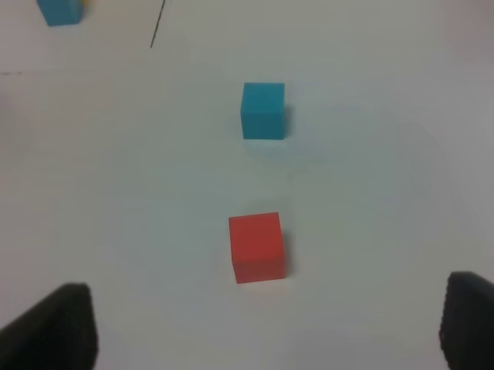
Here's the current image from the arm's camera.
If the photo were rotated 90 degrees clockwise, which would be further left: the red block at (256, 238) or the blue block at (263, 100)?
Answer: the red block
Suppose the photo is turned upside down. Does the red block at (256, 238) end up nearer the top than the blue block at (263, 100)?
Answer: yes
